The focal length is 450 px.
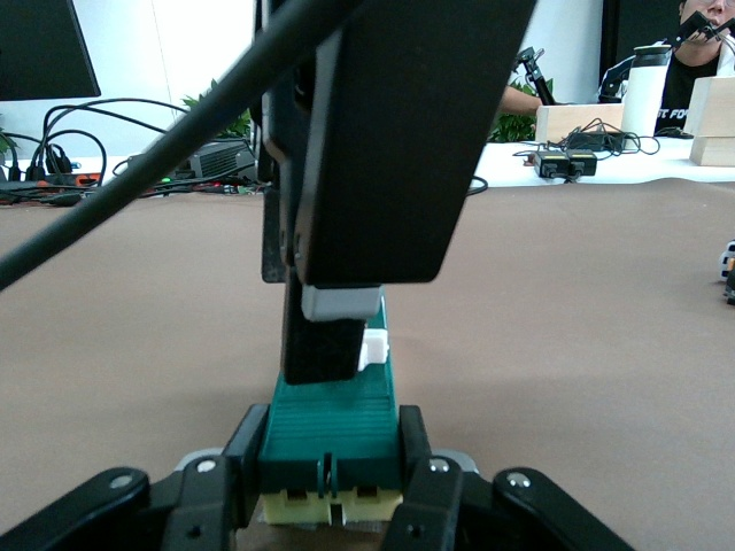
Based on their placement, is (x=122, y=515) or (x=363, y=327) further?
(x=363, y=327)

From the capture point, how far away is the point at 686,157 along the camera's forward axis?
880mm

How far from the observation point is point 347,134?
9.0cm

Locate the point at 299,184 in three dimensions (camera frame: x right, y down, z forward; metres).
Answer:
(-0.018, -0.024, 0.111)

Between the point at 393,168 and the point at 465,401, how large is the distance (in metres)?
0.133

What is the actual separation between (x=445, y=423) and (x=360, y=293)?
0.302ft

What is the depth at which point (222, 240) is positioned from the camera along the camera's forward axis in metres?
0.442

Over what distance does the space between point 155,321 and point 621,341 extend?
0.908ft

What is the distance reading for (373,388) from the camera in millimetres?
157

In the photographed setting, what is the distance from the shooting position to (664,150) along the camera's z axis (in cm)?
97.6

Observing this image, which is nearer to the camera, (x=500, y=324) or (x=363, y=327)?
(x=363, y=327)

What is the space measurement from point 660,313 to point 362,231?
242mm

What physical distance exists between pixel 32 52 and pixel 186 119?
87.6 centimetres

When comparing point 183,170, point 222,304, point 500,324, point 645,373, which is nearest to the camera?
point 645,373

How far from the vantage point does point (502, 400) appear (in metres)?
0.198

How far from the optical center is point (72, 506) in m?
0.098

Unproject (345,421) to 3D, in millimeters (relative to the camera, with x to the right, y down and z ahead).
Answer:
(-8, 46, 144)

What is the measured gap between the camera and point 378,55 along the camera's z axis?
82 millimetres

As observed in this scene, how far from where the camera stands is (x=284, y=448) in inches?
5.31

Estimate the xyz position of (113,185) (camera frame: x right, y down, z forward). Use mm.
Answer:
(-63, -24, 109)

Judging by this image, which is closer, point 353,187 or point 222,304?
point 353,187

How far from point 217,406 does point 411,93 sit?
16.7 cm

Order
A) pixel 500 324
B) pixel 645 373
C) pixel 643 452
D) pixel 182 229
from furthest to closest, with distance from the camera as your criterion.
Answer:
pixel 182 229 → pixel 500 324 → pixel 645 373 → pixel 643 452
